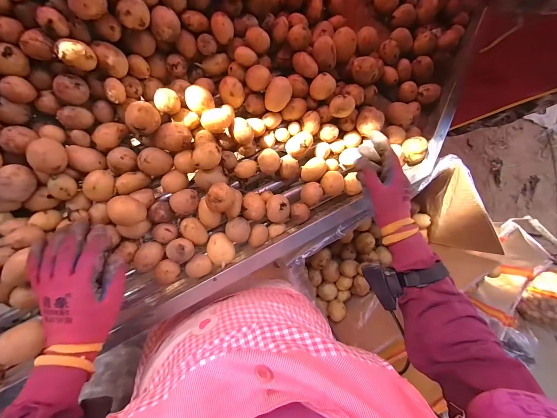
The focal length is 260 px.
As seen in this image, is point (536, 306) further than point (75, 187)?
Yes

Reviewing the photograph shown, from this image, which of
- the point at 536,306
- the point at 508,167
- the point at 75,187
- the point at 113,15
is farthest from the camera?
the point at 508,167

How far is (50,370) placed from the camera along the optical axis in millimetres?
305

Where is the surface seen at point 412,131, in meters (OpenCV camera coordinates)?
(0.271, -0.156, 0.533)

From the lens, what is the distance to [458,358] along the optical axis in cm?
31.2

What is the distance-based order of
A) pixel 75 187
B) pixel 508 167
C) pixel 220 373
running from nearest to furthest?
pixel 220 373
pixel 75 187
pixel 508 167

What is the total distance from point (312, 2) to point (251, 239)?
0.43 m

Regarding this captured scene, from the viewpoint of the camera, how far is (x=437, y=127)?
0.51 meters

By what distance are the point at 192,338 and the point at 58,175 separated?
30.5 centimetres

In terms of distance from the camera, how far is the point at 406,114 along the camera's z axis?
1.666ft

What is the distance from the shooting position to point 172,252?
42.5 centimetres

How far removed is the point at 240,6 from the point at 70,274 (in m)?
0.46

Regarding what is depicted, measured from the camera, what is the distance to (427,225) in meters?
0.67

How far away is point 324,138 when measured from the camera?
19.75 inches

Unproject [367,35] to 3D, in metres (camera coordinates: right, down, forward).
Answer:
(0.167, -0.326, 0.497)

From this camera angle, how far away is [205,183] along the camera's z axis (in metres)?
0.43

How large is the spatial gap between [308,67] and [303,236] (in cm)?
29.4

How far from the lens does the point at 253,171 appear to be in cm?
47.4

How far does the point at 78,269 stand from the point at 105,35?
12.47 inches

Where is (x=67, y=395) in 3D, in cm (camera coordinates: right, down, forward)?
(-24.2, 21.3, 30.2)

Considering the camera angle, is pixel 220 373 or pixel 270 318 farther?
pixel 270 318

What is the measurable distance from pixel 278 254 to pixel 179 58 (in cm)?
35.9

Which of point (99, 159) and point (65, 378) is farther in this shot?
point (99, 159)
